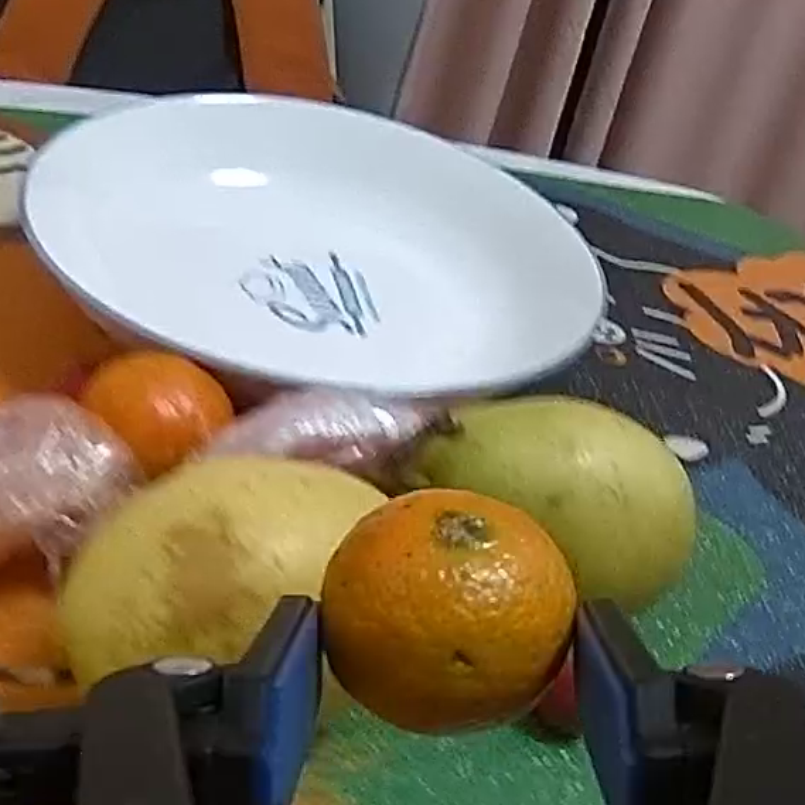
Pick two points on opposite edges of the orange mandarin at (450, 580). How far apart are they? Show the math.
True size ≈ 3.4 cm
Edge pixels: (450, 490), (450, 732)
Size in pixels = 732 - 490 = 242 px
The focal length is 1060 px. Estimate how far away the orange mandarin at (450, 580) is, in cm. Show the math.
Distance from the camera = focal length · true size / size in pixels = 1060 · 3.4 / 242 = 14.9 cm
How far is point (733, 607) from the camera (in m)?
0.31
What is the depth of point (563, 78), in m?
1.64
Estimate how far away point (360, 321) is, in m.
0.37
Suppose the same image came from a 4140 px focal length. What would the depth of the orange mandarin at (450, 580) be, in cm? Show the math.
Distance from the camera = focal length · true size / size in pixels = 4140 · 3.4 / 242 = 58.2 cm
